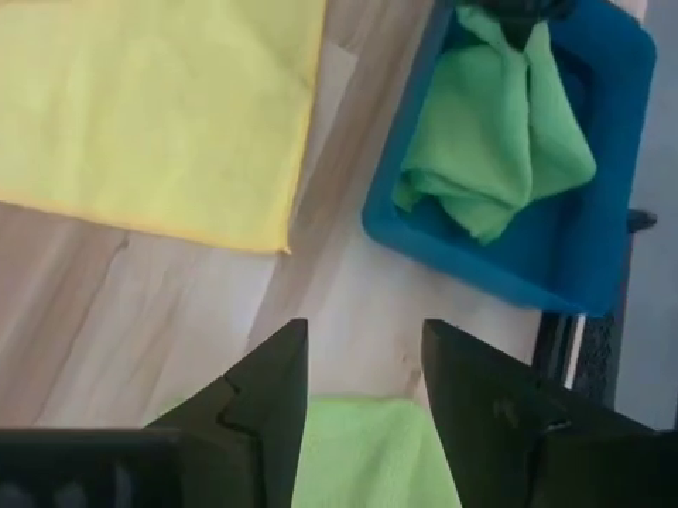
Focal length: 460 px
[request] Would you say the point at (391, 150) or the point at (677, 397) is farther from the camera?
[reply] point at (677, 397)
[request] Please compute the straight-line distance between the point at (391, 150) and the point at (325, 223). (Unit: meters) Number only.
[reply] 0.072
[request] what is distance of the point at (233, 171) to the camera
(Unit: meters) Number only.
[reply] 0.317
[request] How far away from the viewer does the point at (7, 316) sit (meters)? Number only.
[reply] 0.259
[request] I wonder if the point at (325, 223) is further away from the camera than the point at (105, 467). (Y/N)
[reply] Y
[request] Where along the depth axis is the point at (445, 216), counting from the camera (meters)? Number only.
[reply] 0.372
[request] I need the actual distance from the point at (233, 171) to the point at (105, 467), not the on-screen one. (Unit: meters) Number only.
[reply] 0.297
